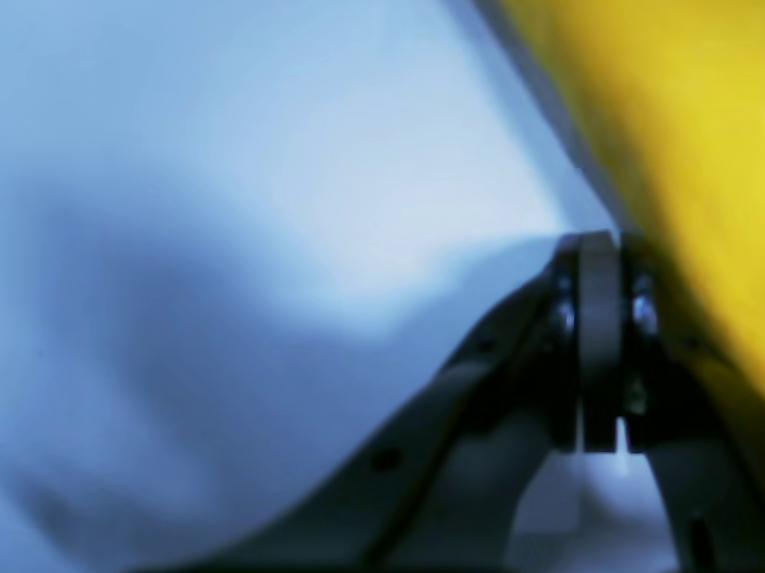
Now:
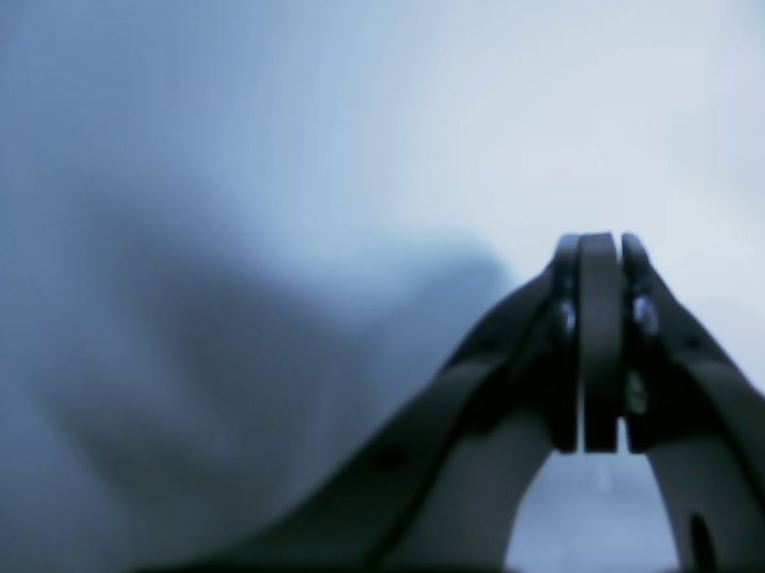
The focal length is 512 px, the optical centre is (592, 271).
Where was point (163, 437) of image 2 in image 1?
out of view
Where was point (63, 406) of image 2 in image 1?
out of view
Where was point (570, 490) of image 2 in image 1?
out of view
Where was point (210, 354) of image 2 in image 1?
out of view
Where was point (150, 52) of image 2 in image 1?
out of view
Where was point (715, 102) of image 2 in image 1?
[374, 251]
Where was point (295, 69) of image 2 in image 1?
out of view
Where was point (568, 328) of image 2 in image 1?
on the gripper
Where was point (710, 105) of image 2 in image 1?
[368, 256]
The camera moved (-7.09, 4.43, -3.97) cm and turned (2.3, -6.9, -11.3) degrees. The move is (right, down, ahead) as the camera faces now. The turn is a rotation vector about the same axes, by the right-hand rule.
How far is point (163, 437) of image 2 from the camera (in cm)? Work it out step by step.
Match in image 1: out of view, so can't triangulate
Depth ≈ 21.5 cm
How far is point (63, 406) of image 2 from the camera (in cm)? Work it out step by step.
Match in image 1: out of view, so can't triangulate
Depth ≈ 23.3 cm
